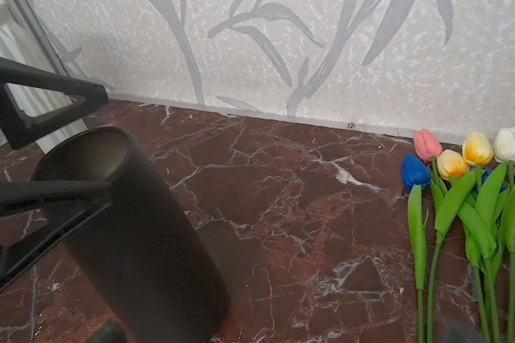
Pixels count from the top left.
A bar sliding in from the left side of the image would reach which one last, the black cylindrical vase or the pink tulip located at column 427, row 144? the pink tulip
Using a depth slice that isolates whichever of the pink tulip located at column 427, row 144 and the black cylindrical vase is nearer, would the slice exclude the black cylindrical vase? no
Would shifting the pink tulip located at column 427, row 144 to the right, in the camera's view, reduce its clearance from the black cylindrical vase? no
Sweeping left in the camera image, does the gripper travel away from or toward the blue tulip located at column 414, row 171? away from
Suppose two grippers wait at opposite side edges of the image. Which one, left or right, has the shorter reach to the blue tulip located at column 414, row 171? right
